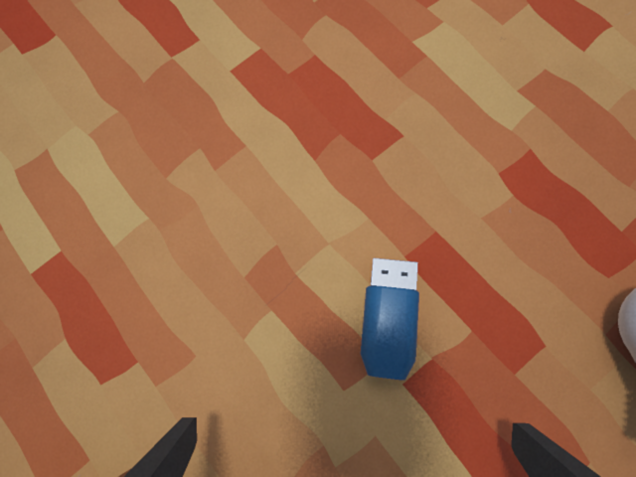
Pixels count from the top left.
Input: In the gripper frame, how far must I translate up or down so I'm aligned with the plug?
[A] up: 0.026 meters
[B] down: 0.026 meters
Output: [A]
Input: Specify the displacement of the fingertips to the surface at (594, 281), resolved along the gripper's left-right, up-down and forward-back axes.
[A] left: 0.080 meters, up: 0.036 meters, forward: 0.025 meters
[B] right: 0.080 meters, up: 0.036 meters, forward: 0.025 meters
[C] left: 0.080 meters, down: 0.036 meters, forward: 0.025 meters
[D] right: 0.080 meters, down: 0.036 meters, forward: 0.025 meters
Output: [B]
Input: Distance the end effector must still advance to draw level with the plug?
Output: 0.016 meters
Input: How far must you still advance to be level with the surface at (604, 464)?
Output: 0.009 meters
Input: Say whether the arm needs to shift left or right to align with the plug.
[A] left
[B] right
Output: [B]
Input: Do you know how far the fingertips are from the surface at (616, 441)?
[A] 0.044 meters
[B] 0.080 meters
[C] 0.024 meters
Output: [B]
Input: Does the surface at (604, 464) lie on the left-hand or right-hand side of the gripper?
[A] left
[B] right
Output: [B]
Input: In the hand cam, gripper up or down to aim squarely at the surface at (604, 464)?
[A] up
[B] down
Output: [B]
